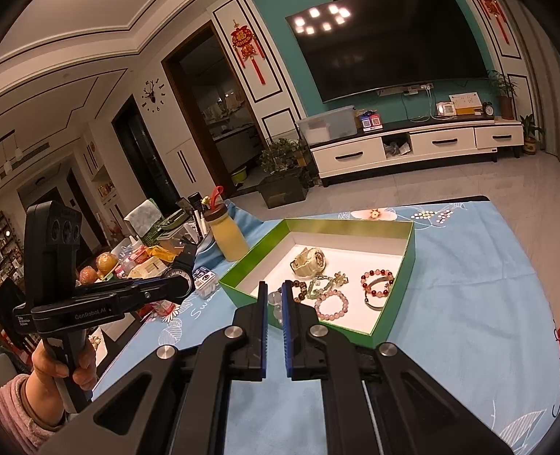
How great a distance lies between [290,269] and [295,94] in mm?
1918

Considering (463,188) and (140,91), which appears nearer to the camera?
(463,188)

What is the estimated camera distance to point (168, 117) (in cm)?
244.9

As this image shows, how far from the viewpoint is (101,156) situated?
2753 mm

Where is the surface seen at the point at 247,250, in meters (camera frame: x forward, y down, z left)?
(0.575, 0.059, 0.083)

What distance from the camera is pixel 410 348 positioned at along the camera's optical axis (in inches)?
8.33

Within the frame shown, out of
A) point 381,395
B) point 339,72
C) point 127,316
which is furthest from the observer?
point 339,72

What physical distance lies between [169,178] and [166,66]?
5.642ft

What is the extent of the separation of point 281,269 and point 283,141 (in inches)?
68.90

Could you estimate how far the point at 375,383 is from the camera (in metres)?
0.058

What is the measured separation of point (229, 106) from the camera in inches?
148.35

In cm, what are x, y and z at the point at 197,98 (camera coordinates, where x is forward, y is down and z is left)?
(344.9, -239.0, 151.8)

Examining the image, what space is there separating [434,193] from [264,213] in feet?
4.629

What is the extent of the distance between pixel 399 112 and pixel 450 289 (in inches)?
76.08

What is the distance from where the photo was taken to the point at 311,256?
1.279 ft

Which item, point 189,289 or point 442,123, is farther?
point 442,123

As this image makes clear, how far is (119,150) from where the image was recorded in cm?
304.5

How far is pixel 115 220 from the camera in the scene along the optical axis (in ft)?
11.728

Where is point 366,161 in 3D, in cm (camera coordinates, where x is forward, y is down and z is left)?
(167.7, -53.4, -70.7)

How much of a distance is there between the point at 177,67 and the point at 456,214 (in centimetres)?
326.9

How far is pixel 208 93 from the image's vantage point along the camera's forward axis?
11.839 ft

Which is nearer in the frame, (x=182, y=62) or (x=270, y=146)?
(x=270, y=146)

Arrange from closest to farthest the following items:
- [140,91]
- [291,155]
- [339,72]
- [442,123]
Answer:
[442,123], [339,72], [291,155], [140,91]
